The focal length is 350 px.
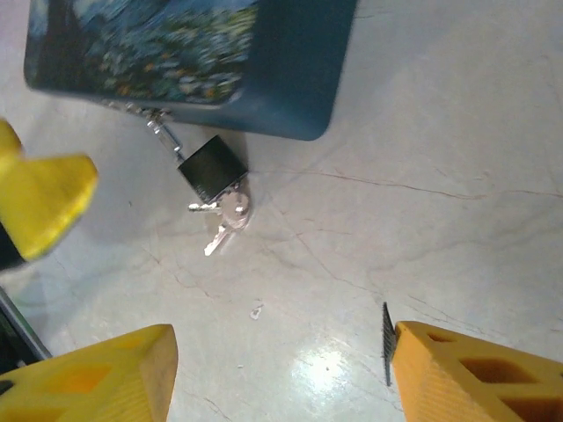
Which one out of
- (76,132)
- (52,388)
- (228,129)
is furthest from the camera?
(76,132)

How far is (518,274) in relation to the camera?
0.14 metres

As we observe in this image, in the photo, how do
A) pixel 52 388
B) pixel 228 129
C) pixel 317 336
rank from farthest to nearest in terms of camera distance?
1. pixel 228 129
2. pixel 317 336
3. pixel 52 388

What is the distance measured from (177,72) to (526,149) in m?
0.14

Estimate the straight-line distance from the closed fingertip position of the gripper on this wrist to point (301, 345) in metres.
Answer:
0.10

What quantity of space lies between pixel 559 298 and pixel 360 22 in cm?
14.9

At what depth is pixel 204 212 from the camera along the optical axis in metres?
0.23

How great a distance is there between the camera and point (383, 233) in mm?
163

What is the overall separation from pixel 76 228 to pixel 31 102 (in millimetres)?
161

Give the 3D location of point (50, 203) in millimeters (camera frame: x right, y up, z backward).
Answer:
(-124, 5, -187)

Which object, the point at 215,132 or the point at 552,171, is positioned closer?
the point at 552,171

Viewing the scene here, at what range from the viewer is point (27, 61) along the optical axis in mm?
201

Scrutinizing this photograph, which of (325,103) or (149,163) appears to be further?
(149,163)

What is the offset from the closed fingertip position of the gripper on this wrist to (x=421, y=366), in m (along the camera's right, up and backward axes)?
(0.029, 0.003, 0.021)

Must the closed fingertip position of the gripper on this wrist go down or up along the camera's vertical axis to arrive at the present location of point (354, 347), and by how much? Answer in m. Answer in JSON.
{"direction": "down", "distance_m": 0.032}

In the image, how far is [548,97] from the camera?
5.15 inches

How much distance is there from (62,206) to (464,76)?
0.688 ft

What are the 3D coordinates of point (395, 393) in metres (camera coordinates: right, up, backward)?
(0.054, -0.084, -0.158)

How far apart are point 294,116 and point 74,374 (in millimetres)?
119

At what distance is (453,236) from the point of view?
14.7 cm

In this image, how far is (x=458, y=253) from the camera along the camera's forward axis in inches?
5.74

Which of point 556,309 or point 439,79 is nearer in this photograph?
point 556,309

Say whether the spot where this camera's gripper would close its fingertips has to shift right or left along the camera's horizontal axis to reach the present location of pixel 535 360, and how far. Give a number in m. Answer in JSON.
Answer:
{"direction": "right", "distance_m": 0.050}

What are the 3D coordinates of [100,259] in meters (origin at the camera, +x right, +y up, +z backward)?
(-0.147, -0.040, -0.286)

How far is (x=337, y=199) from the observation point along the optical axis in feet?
0.58

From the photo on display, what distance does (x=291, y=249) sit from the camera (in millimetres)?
190

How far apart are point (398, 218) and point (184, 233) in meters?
0.14
